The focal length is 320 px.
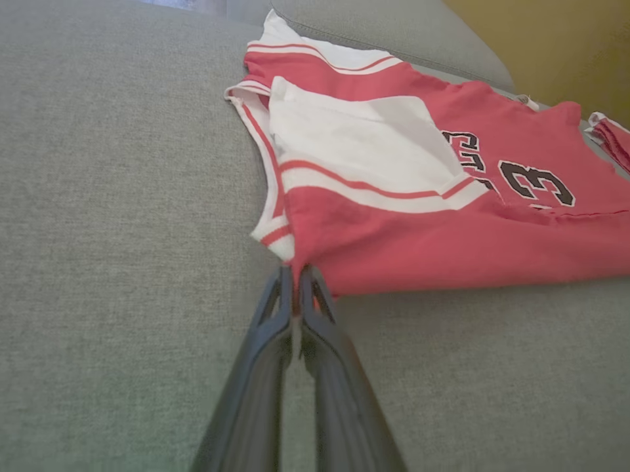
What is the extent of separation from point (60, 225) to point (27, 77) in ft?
0.378

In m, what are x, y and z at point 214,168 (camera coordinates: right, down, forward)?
(-0.055, -0.038, 0.175)

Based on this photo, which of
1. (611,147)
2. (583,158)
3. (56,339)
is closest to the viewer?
(56,339)

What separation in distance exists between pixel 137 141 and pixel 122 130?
0.040ft

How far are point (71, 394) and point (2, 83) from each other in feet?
0.595

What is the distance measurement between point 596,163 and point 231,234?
40.8 cm

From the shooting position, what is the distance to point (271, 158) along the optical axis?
0.182 meters

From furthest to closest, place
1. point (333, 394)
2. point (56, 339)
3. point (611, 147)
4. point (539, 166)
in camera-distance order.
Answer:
1. point (611, 147)
2. point (539, 166)
3. point (56, 339)
4. point (333, 394)

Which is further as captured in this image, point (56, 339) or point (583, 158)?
point (583, 158)

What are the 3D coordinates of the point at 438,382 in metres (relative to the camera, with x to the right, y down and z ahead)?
(0.059, 0.070, 0.152)

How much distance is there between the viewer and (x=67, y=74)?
7.29 inches

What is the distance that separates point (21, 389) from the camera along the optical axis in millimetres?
97

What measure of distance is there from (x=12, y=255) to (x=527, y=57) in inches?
36.38

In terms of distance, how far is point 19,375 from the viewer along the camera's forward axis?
0.323 feet

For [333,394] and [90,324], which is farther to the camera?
[90,324]

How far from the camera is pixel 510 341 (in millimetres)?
180

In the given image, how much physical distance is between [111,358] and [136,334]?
1.2 centimetres

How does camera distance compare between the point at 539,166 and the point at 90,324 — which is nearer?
the point at 90,324

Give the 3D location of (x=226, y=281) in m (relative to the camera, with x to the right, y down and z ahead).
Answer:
(-0.040, 0.020, 0.141)

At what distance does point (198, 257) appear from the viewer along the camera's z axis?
14.2cm

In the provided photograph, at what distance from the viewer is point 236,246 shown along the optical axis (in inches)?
5.99

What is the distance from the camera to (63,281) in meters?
0.119

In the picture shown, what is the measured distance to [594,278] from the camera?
0.229m
